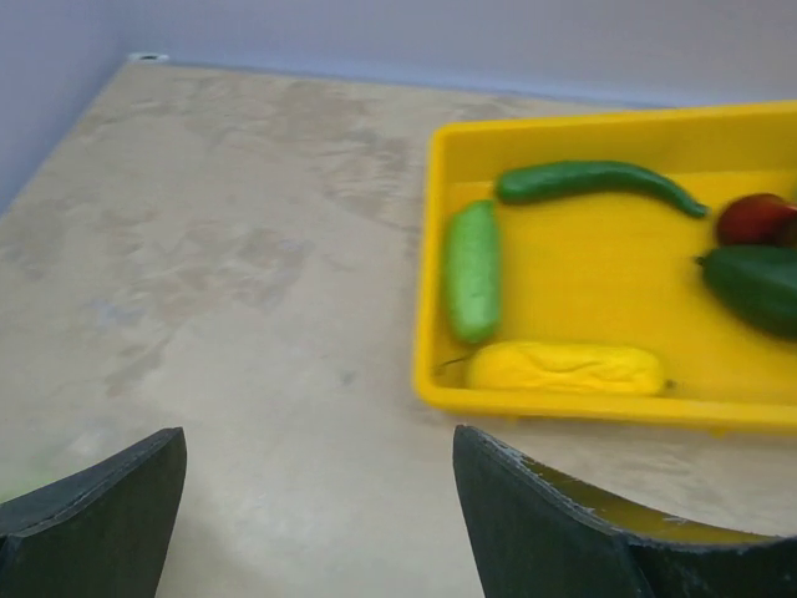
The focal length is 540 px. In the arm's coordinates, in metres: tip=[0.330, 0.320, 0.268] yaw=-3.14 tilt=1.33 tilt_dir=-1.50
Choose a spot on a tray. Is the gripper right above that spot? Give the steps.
Tray: at (433, 310)
Where the gripper would land: (411, 568)
Offset right in the image ≈ 0.037 m
Offset up in the image ≈ 0.153 m
Image right, in the arm's axes = (cos(yaw), sin(yaw)) = (cos(-3.14), sin(-3.14)) = (-1.000, -0.002)
Image up, in the arm's axes = (-sin(yaw), cos(yaw)) = (0.002, -1.000)
Move = offset right * image right + offset up * image up = 0.037 * (-1.000, -0.002) + 0.153 * (0.002, -1.000) = (-0.037, -0.153) m
New position = tip + move = (0.330, 0.320) + (-0.037, -0.153) = (0.293, 0.167) m
Length of the move = sqrt((-0.037)^2 + (-0.153)^2) = 0.157 m
Lined up (within 0.02 m)? 0.157 >= 0.02, so no
